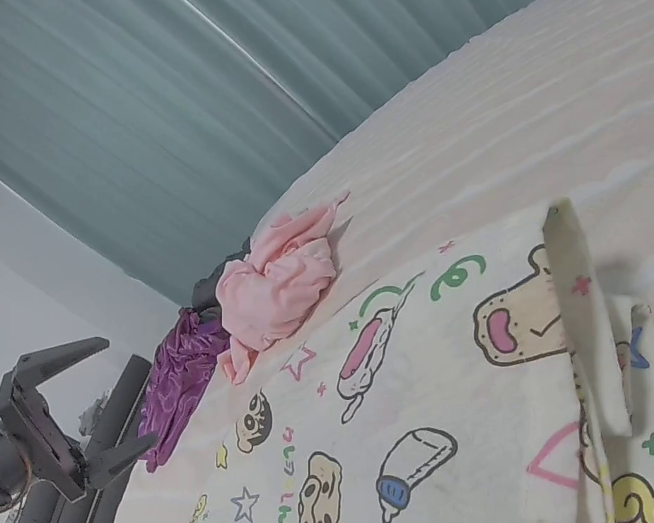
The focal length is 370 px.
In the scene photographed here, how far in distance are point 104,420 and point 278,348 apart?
2121 mm

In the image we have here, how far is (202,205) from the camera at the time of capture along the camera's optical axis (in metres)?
2.038

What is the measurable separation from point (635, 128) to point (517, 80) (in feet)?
0.905

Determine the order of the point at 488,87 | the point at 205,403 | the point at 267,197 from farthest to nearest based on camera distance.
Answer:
1. the point at 267,197
2. the point at 205,403
3. the point at 488,87

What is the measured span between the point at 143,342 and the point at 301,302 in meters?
2.323

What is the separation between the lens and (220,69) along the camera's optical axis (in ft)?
5.132

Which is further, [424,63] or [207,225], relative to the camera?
[207,225]

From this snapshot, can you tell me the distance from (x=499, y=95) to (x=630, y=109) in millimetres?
243

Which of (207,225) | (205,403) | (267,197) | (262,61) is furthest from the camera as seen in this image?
(207,225)

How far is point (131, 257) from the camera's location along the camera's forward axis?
2.377 m

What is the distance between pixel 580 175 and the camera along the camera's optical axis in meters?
0.199

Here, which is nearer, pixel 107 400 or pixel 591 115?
pixel 591 115

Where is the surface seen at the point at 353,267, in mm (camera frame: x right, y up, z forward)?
(27, -6, 388)

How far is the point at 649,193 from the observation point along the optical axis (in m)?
0.145

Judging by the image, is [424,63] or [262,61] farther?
[262,61]

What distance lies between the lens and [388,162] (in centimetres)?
58.4

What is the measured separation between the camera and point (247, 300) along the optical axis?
0.420 meters

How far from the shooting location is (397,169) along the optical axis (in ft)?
1.695

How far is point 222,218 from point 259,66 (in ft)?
2.682

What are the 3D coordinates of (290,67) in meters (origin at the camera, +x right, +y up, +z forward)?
(-0.171, 0.786, 1.506)

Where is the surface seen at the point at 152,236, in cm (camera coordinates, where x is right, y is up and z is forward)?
(-104.2, 18.3, 223.3)

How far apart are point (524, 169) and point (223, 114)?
5.473 ft

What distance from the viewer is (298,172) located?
70.49 inches
